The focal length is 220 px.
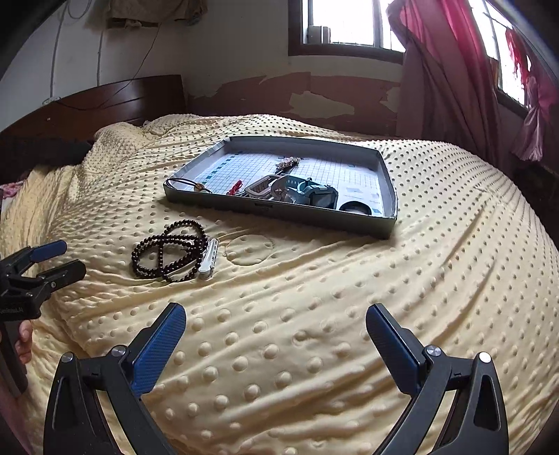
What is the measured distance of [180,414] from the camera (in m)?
0.104

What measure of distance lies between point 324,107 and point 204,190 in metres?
1.023

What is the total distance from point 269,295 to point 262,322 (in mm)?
29

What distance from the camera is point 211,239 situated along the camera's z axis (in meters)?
0.240

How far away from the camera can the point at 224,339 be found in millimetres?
145

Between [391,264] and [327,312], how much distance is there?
0.088 m

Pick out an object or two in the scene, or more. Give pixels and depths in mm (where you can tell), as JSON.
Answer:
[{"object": "black cord pendant", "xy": [196, 186]}, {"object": "dark wooden headboard", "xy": [105, 102]}, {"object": "silver hair clip", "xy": [210, 259], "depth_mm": 217}, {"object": "grey tray", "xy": [280, 212], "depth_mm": 261}, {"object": "watch", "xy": [314, 194], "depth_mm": 249}]

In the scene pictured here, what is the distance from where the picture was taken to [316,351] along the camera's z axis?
13.3 cm

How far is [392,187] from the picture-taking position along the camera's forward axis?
0.273m

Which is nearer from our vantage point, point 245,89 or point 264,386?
point 264,386

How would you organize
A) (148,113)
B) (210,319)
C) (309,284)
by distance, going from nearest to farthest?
(210,319), (309,284), (148,113)

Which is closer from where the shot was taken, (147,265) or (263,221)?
(147,265)

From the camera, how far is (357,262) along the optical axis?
7.88 inches

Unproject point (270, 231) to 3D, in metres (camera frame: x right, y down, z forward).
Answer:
(-0.006, -0.015, 0.254)

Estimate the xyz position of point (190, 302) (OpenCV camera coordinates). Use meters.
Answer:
(-0.076, 0.052, 0.179)

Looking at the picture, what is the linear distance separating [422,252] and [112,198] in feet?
1.583

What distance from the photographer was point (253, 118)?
2.128 feet

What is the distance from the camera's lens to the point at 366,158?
1.283ft
